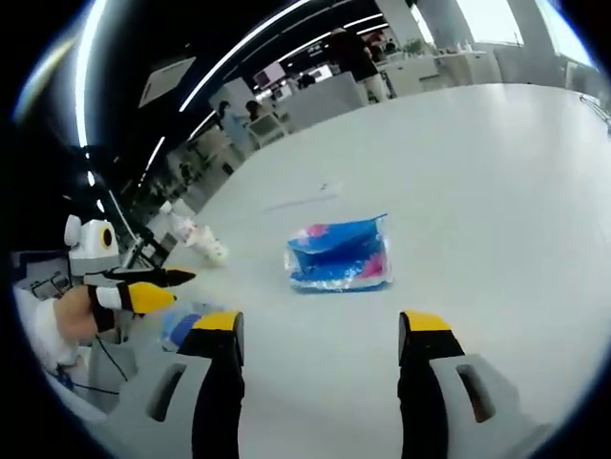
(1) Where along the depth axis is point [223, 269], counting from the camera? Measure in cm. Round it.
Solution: It's 39 centimetres away.
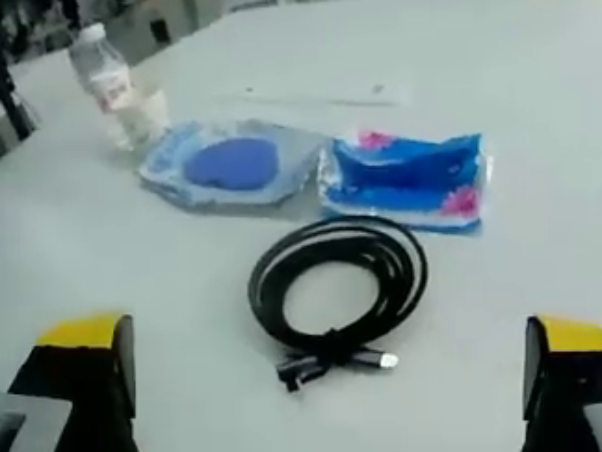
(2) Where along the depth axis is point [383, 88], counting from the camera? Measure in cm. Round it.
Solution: It's 46 centimetres away.
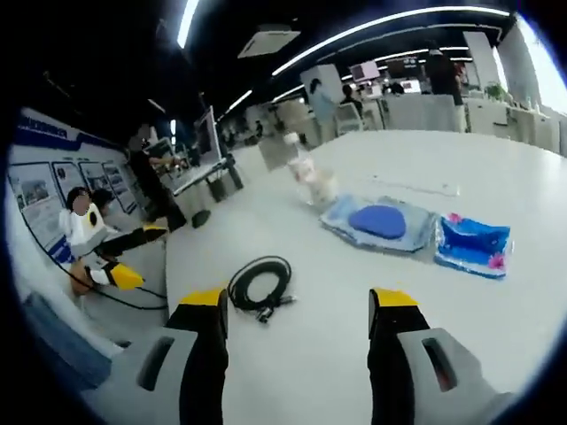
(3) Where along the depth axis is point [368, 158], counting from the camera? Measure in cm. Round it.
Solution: It's 61 centimetres away.
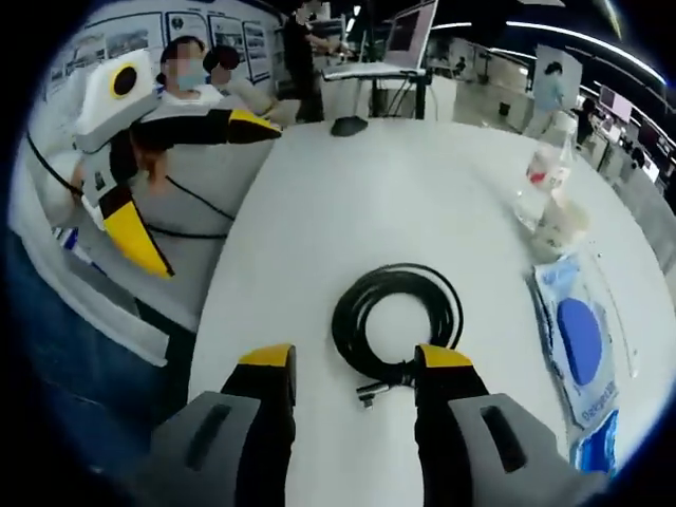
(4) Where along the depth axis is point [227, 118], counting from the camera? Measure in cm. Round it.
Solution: It's 14 centimetres away.
